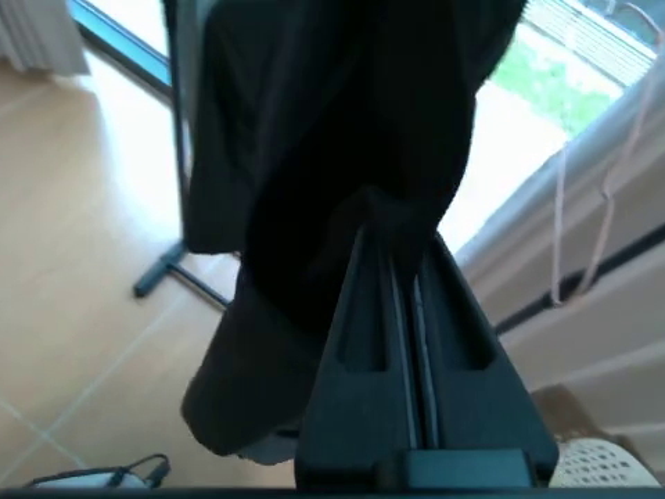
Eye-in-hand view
Query: In this picture, how far from the camera is the surface at (18, 295)? Reply in plain English.
Result: The range from the camera to the surface at (18, 295) is 122 cm.
Query: Which one is less deep in the scene, the surface at (93, 286) or the surface at (87, 147)? Reply in plain English.
Result: Between the surface at (87, 147) and the surface at (93, 286), the nearer to the camera turns out to be the surface at (93, 286).
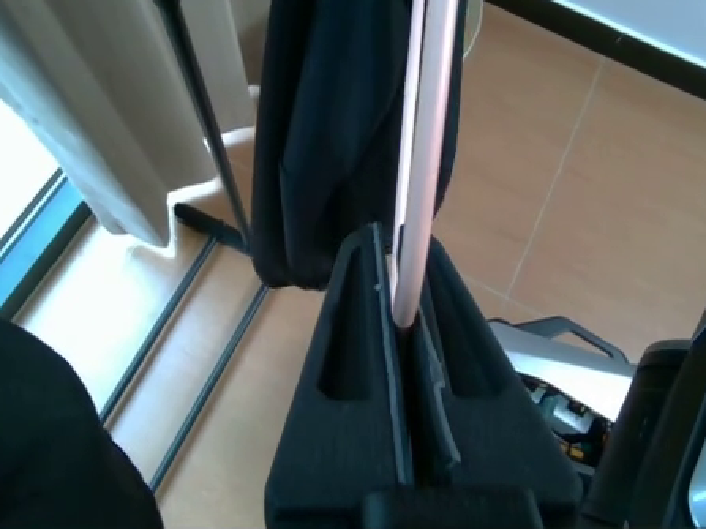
Query: In this picture, how far from the camera is the surface at (90, 357)? Reply in plain English.
Result: The range from the camera to the surface at (90, 357) is 112 cm.
Query: Which one is less deep in the scene, the surface at (552, 333) or the surface at (122, 330)? Reply in plain English.
Result: Between the surface at (122, 330) and the surface at (552, 333), the nearer to the camera turns out to be the surface at (552, 333).
